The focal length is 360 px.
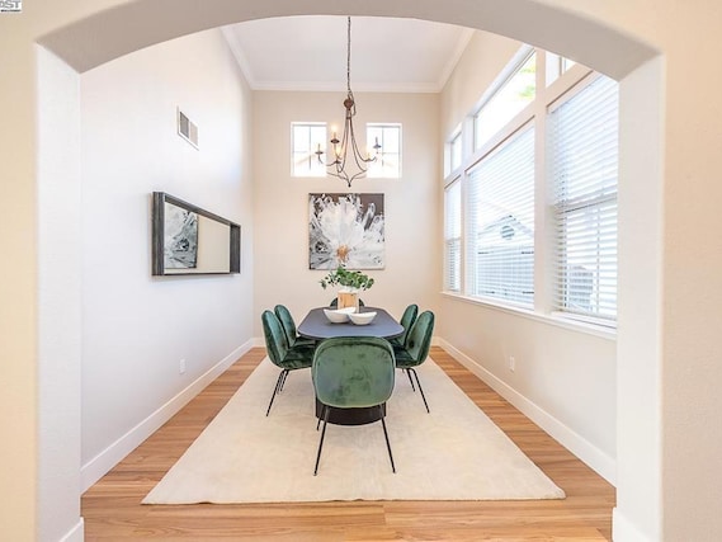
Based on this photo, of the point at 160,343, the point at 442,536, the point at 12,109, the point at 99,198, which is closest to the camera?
the point at 12,109

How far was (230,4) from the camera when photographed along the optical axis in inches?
54.7

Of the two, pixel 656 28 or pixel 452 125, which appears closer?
pixel 656 28

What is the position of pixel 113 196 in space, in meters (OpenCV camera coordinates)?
(-1.52, -0.46, 2.19)

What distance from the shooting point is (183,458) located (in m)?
2.22

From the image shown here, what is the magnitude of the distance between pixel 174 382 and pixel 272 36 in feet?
13.2

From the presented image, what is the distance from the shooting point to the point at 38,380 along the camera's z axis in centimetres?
130

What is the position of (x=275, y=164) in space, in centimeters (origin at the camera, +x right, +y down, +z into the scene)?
(-132, -165, 559)

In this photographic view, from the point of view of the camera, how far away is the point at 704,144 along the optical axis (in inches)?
53.6

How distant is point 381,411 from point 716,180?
1.96 m

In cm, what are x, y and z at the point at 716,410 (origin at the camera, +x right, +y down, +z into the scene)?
(131, 51, 138)

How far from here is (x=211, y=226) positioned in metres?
3.74

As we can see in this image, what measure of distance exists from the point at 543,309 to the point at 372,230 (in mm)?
3205

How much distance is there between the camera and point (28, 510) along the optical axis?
1289mm

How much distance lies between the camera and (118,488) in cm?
193

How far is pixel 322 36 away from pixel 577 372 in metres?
4.38

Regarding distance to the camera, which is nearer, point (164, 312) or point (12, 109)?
point (12, 109)

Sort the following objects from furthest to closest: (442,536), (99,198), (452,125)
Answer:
(452,125) → (99,198) → (442,536)

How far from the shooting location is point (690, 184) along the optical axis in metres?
1.36

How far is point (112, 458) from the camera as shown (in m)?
2.12

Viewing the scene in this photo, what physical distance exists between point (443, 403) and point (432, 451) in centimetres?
87

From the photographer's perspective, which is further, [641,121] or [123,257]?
[123,257]

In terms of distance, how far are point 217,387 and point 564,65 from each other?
4.05m
